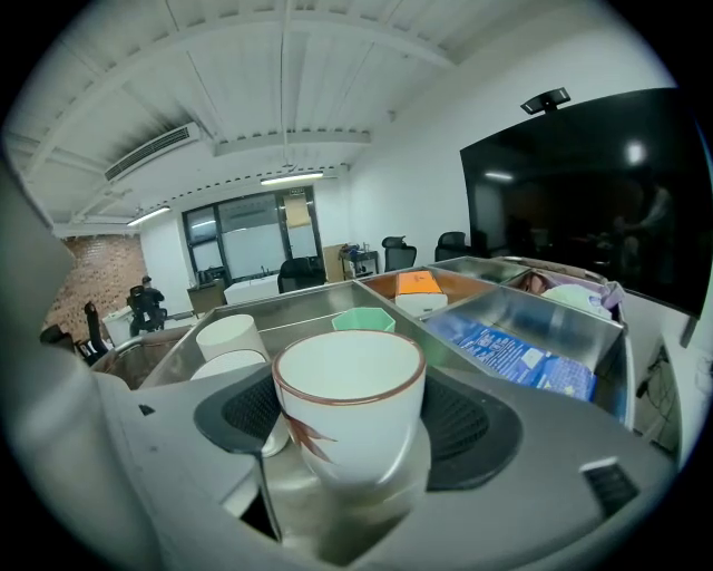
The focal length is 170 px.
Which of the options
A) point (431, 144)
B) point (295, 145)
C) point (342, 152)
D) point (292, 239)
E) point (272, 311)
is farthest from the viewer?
point (292, 239)

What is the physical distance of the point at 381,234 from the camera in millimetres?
2815

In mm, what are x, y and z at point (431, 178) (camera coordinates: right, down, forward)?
(850, -1122, 1536)

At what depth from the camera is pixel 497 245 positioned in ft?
2.501

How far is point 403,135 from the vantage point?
5.417 feet

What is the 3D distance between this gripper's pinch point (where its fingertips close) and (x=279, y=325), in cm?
30.0

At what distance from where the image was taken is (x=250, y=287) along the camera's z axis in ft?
9.906

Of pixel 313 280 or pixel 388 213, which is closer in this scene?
pixel 313 280

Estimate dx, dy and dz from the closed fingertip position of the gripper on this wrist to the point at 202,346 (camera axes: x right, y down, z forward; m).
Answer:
(-0.175, 0.023, 0.052)

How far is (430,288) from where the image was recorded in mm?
291

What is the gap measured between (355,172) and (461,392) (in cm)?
390.2

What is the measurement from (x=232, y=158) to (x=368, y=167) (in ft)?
7.735

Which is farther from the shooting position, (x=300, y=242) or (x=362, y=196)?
(x=300, y=242)

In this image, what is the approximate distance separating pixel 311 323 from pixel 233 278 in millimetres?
4476

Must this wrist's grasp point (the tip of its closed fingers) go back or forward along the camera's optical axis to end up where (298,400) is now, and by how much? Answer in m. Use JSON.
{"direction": "back", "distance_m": 0.056}

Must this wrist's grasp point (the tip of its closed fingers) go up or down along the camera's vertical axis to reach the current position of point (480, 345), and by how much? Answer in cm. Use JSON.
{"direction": "down", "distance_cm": 4.0}

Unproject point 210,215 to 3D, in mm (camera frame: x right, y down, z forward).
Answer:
(-3483, -1674, 3249)

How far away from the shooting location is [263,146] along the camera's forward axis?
6.118 ft

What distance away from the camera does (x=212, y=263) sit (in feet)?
11.601

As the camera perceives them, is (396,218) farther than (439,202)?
Yes

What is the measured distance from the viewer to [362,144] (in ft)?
7.516

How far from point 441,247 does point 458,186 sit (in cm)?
59.6

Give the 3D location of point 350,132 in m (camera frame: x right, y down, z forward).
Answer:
(-0.027, -2.429, 2.163)

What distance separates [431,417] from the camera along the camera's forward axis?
0.064 metres

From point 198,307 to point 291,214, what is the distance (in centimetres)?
307.4

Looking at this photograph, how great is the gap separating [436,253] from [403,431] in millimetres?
1817

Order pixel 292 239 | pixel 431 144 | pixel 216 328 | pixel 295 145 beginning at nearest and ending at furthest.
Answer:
pixel 216 328 → pixel 431 144 → pixel 295 145 → pixel 292 239
